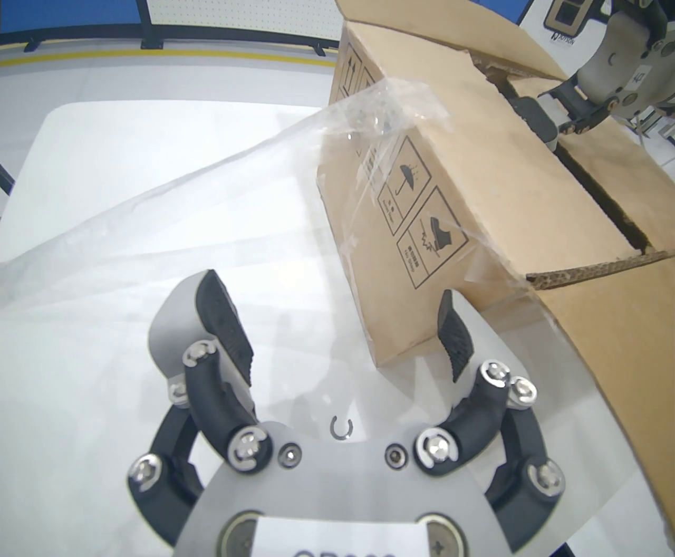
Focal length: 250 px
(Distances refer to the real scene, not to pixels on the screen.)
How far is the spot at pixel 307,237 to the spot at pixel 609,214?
272 mm
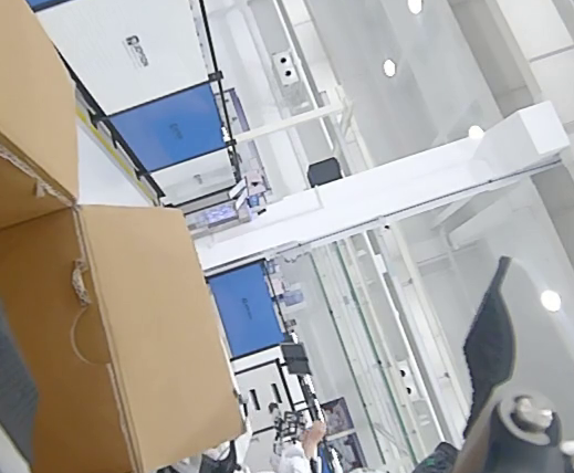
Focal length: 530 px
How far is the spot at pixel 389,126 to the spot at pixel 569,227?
2771 mm
